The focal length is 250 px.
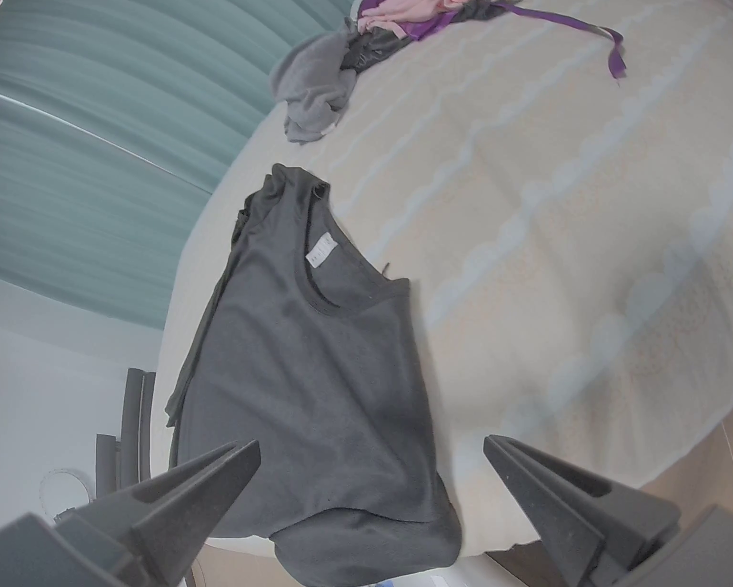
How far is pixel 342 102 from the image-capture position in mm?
356

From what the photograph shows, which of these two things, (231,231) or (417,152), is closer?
(417,152)

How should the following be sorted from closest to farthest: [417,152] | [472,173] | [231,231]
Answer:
[472,173], [417,152], [231,231]

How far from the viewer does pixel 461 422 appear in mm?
111

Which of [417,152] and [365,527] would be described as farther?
[417,152]

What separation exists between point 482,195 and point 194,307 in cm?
66.8

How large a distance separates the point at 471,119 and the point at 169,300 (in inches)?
103.82

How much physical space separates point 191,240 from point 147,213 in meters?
0.714

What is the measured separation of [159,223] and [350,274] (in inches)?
78.57

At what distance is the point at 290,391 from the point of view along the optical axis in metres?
0.195

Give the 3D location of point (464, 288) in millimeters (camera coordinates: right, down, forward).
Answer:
(56, -4, 136)

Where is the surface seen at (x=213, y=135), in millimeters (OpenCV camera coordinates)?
(-898, -958, 1193)

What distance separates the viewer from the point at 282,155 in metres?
0.469

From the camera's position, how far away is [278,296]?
0.256 m

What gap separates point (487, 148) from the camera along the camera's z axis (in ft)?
0.513

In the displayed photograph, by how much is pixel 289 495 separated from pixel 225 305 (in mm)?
308

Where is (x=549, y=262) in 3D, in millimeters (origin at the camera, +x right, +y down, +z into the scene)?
(93, -18, 109)

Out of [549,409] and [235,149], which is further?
[235,149]

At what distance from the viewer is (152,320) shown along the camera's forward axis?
2.021m

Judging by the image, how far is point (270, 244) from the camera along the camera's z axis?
0.312 m

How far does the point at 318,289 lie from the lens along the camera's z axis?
0.710 ft

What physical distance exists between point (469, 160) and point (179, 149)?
175.4 cm

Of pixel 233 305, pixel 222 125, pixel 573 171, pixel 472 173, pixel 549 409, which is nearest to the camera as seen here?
pixel 549 409
